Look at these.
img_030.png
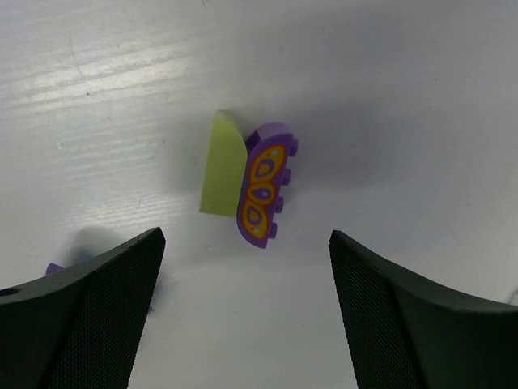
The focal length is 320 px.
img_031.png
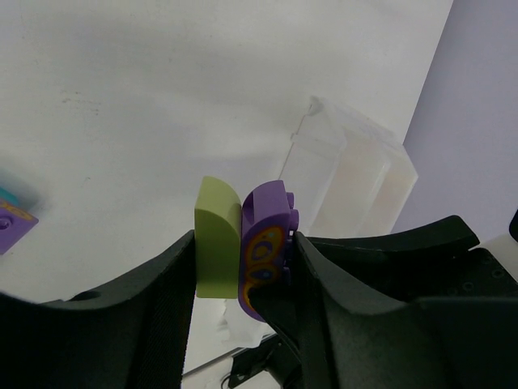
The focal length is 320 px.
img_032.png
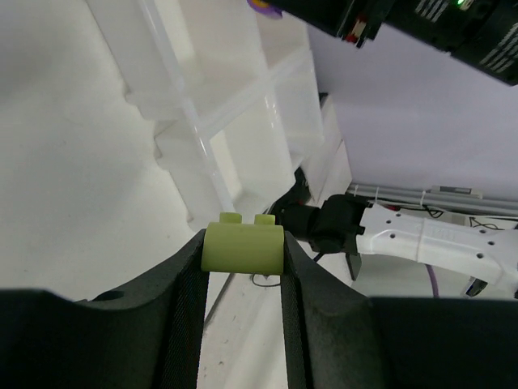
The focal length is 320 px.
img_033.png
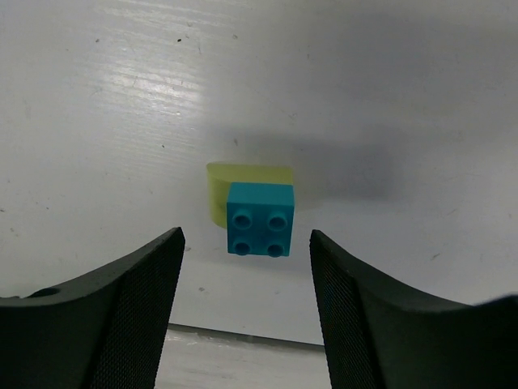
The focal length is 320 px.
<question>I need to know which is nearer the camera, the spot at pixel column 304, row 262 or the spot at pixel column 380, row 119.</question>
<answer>the spot at pixel column 380, row 119</answer>
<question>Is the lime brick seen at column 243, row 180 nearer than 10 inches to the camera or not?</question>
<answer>yes</answer>
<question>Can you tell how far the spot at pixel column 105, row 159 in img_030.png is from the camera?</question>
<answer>~7.0 inches</answer>
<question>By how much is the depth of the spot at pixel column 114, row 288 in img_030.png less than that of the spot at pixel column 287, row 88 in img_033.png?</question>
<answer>2.1 inches</answer>
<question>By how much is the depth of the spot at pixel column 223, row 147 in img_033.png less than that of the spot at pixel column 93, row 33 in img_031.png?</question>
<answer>2.5 inches</answer>
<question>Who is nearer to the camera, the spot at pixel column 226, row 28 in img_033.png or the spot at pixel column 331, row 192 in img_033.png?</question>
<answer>the spot at pixel column 226, row 28 in img_033.png</answer>
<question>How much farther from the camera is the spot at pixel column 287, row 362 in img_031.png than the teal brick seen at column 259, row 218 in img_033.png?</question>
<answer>16.2 inches</answer>
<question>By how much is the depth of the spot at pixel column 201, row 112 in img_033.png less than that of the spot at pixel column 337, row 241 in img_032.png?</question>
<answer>12.0 inches</answer>
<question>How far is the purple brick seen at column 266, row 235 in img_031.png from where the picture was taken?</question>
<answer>~5.2 inches</answer>
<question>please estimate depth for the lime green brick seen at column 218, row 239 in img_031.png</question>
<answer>~5.2 inches</answer>
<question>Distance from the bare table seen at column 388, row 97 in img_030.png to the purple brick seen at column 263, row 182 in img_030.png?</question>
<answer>~3.5 inches</answer>
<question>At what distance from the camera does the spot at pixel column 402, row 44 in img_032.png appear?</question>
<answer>~20.4 inches</answer>
